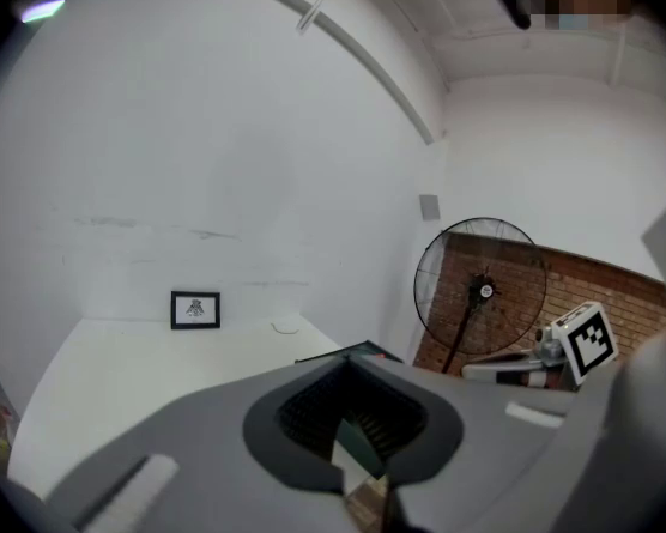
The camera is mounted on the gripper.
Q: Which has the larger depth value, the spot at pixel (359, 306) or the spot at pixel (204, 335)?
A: The spot at pixel (359, 306) is the more distant one.
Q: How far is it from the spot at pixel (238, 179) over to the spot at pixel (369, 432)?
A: About 65.1 cm.
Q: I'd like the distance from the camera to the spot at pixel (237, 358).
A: I'd say 40.6 cm.
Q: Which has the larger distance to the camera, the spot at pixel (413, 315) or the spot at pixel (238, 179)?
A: That's the spot at pixel (413, 315).
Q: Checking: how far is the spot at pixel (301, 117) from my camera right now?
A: It's 57.3 cm away.
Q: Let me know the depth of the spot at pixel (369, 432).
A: Somewhere near 7.8 cm.
